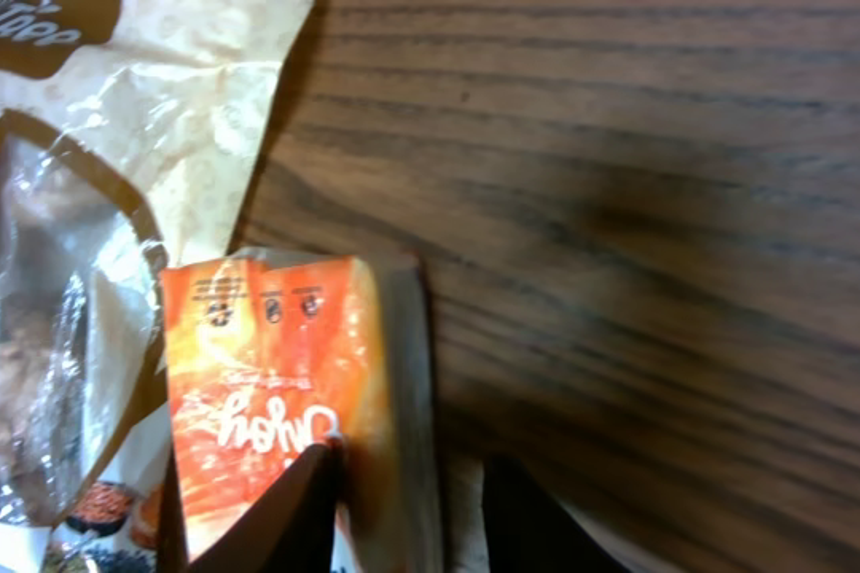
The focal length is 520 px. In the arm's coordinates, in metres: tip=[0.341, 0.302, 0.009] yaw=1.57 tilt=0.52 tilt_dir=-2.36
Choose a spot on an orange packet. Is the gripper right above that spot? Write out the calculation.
Orange packet: at (300, 365)
Spot straight below the gripper: (413, 473)
Gap right in the picture ≈ -0.020 m
Gap up in the picture ≈ 0.020 m
Picture right, in the arm's axes = (cos(yaw), sin(yaw)) = (cos(1.57), sin(1.57)) = (0.001, 1.000)
Picture up, in the arm's axes = (-sin(yaw), cos(yaw)) = (-1.000, 0.001)
Move = gap right * picture right + gap up * picture up = -0.020 * (0.001, 1.000) + 0.020 * (-1.000, 0.001) = (-0.020, -0.020) m
New position = tip + move = (0.341, 0.302) + (-0.020, -0.020) = (0.321, 0.282) m
Length of the move = sqrt((-0.020)^2 + (-0.020)^2) = 0.028 m
Lined up (within 0.02 m)? 0.028 >= 0.02, so no
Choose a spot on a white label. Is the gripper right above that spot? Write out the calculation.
White label: at (2, 548)
Spot straight below the gripper: (413, 473)
Gap right in the picture ≈ -0.101 m
Gap up in the picture ≈ -0.031 m
Picture right, in the arm's axes = (cos(yaw), sin(yaw)) = (cos(1.57), sin(1.57)) = (0.001, 1.000)
Picture up, in the arm's axes = (-sin(yaw), cos(yaw)) = (-1.000, 0.001)
Move = gap right * picture right + gap up * picture up = -0.101 * (0.001, 1.000) + (-0.031) * (-1.000, 0.001) = (0.031, -0.101) m
New position = tip + move = (0.341, 0.302) + (0.031, -0.101) = (0.372, 0.201) m
Length of the move = sqrt(0.031^2 + (-0.101)^2) = 0.106 m
Lined up (within 0.02 m)? 0.106 >= 0.02, so no
